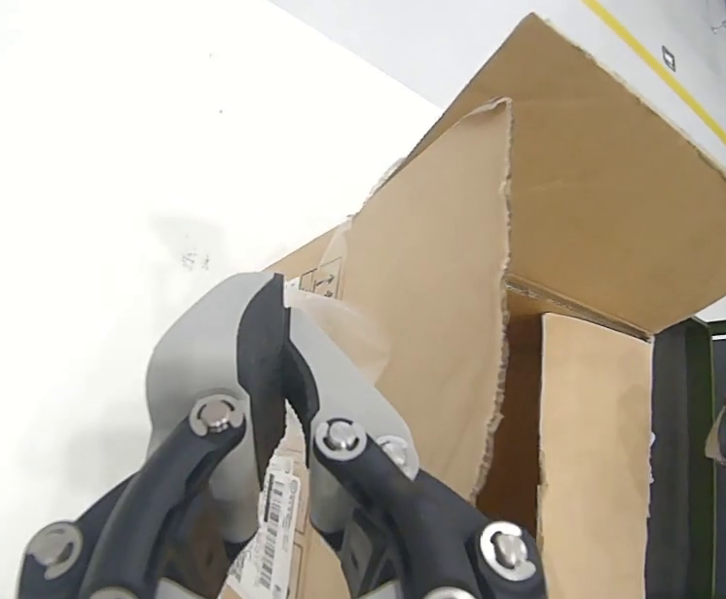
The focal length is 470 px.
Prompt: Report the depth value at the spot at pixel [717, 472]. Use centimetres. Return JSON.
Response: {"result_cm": 115.3}

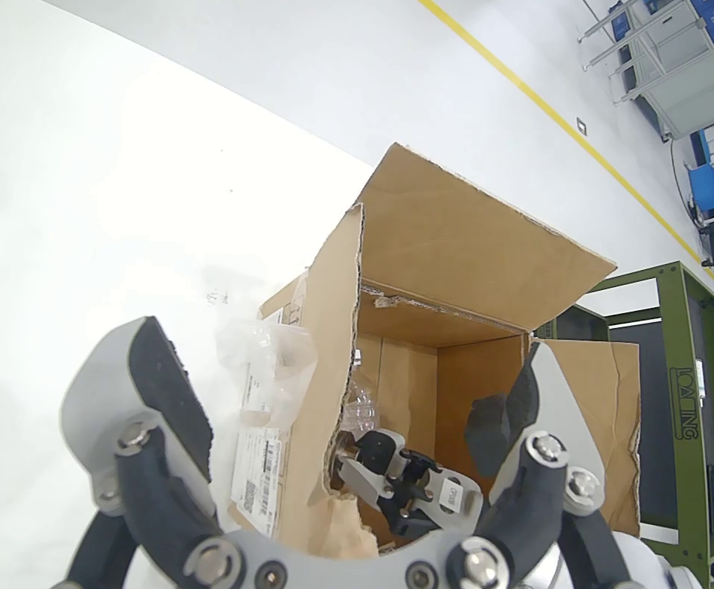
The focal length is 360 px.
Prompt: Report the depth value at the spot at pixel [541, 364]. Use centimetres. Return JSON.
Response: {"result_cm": 10.6}

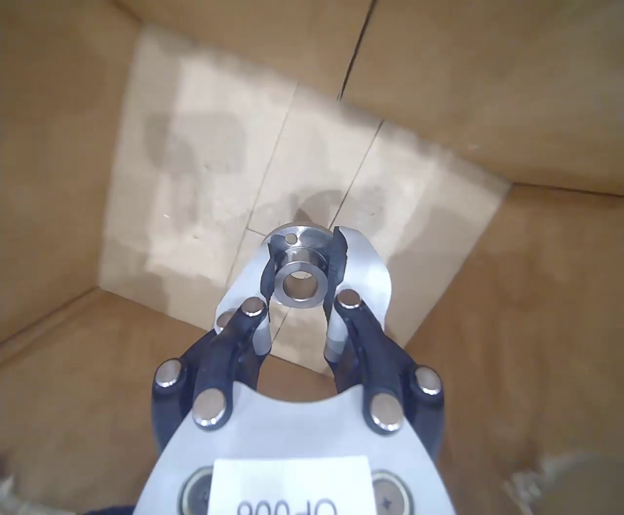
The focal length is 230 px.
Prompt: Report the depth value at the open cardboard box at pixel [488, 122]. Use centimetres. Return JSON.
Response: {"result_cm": 9.3}

